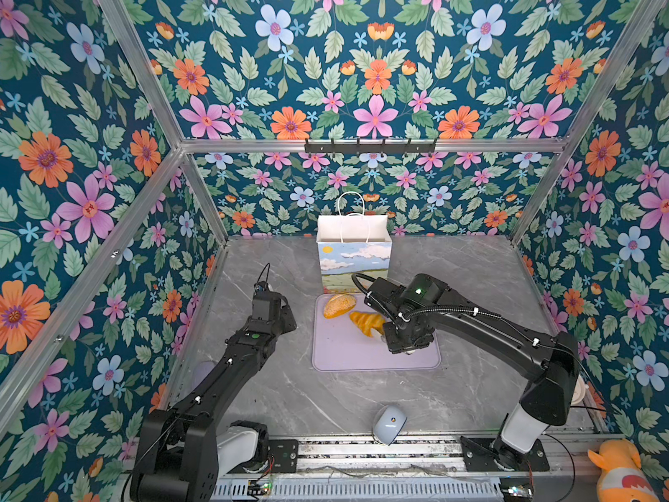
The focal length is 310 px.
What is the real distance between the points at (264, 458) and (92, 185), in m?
0.708
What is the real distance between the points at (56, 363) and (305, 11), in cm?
90.1
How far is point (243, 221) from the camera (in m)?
1.218
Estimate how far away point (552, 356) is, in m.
0.440
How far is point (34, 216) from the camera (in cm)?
55.0
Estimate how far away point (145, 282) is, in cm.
84.4
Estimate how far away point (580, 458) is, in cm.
77.0
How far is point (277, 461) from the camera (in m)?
0.753
